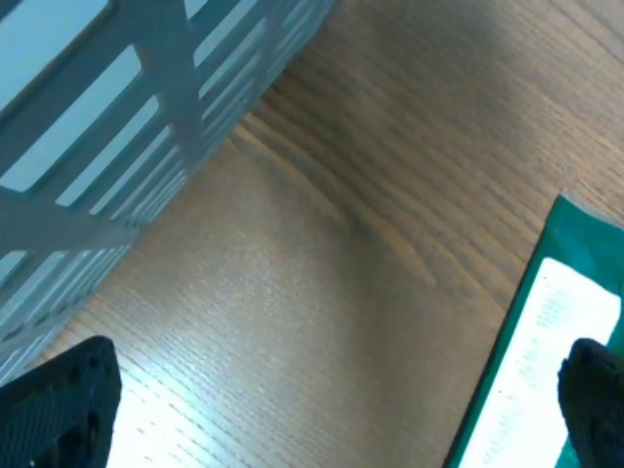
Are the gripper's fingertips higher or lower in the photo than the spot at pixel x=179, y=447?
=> higher
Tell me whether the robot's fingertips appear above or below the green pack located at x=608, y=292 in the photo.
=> below
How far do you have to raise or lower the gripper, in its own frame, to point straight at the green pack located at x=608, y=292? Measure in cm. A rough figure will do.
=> down: 12 centimeters
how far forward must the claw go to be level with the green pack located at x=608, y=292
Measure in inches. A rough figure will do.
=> approx. 7 inches
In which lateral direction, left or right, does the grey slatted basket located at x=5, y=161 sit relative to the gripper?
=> left
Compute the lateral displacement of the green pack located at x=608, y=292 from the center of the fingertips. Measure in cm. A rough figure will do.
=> right: 16 centimeters
